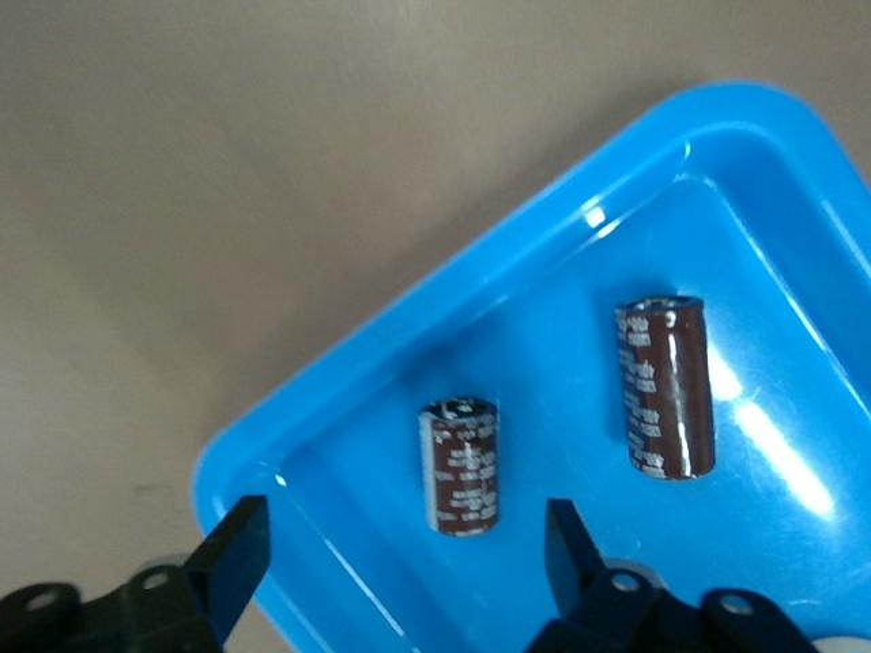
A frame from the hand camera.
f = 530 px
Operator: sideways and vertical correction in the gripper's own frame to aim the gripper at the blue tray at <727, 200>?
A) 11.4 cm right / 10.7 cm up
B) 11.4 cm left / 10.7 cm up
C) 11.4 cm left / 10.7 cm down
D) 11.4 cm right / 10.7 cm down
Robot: A
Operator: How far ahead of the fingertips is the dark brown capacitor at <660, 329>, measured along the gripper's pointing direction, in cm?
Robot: 1.5 cm
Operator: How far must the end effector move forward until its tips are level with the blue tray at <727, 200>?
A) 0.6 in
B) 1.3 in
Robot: B
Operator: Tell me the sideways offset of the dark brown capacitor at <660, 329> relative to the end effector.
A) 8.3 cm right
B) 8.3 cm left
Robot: A
